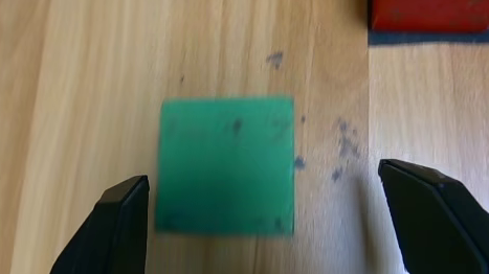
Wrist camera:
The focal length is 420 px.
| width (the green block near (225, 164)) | 0.051 metres |
